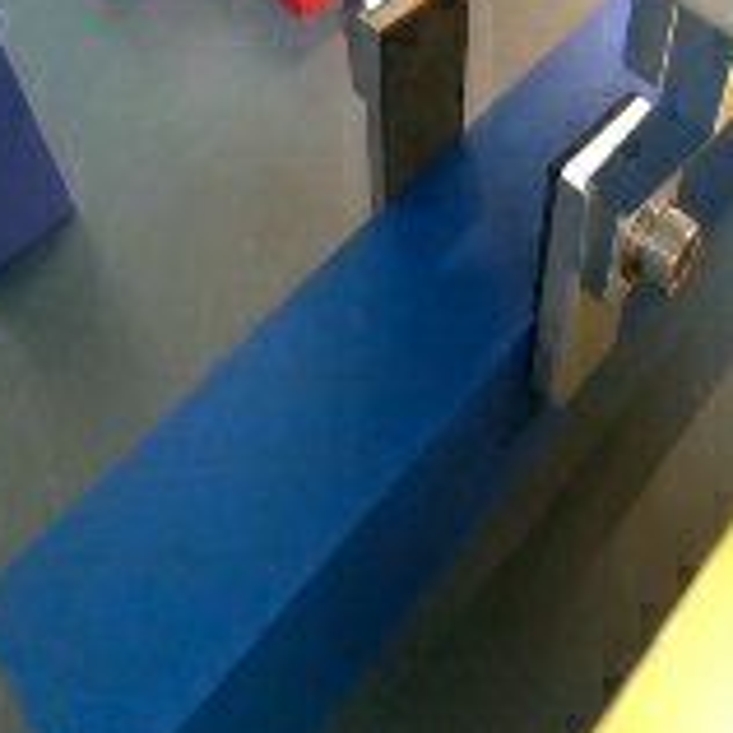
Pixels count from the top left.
As for the point at (104, 410) and the point at (248, 169), the farther away is the point at (248, 169).
As for the point at (456, 104) and the point at (44, 225), the farther away is the point at (44, 225).
As for the point at (280, 276) and the point at (563, 392), the farther away is the point at (280, 276).
The camera is separated from the point at (726, 192) by 18 cm.
The Euclidean distance from the point at (280, 276) to the point at (456, 104) measures 7 cm.
In the real scene, the point at (563, 392) and the point at (248, 169) are separated by 12 cm, point to point.
